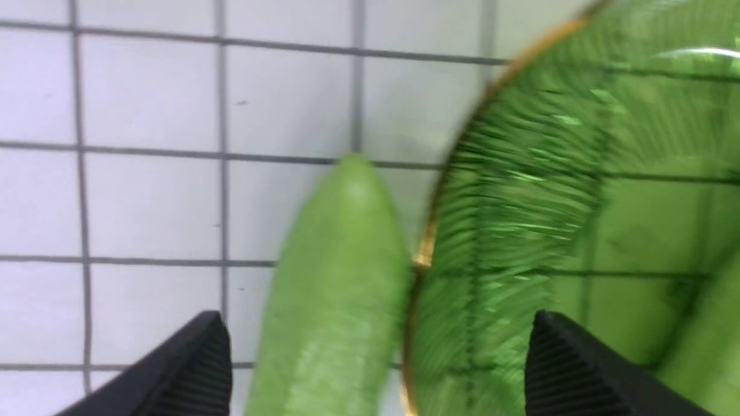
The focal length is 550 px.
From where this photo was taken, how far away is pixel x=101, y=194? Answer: Around 18.9 centimeters.
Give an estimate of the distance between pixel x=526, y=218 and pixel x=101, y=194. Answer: Straight line: 15.3 centimeters.
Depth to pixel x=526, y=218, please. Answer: Close to 20.9 centimeters.
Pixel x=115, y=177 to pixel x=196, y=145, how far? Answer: Around 2.9 centimeters, point to point.
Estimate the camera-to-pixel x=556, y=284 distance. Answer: It's about 21.7 centimeters away.
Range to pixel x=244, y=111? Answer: 19.1 centimeters or so.
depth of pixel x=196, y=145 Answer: Close to 19.1 centimeters.
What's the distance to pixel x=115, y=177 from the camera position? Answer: It's about 18.9 centimeters away.
